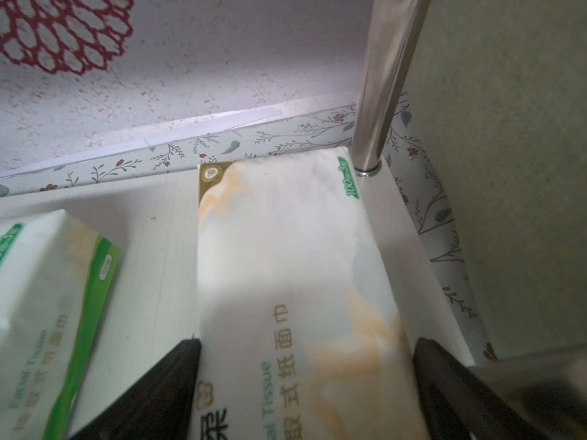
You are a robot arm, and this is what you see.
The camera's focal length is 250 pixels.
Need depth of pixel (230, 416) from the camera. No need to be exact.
81 millimetres
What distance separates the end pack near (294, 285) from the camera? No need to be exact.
101 millimetres
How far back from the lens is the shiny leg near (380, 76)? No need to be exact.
144 millimetres
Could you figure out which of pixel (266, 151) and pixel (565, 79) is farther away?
Pixel (266, 151)
